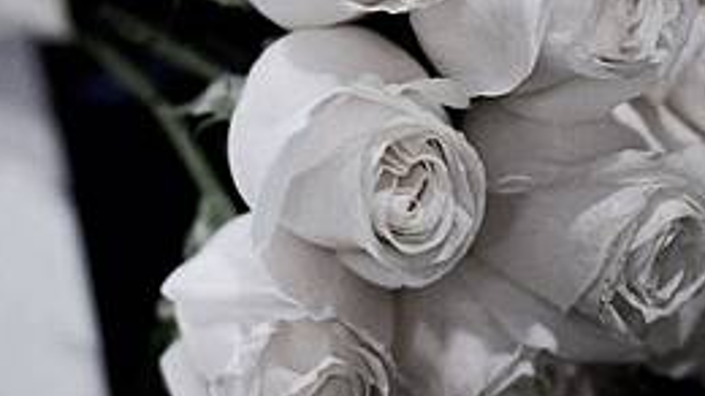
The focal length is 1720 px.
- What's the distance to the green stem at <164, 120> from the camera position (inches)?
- 15 in
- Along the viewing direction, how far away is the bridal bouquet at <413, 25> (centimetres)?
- 33 cm
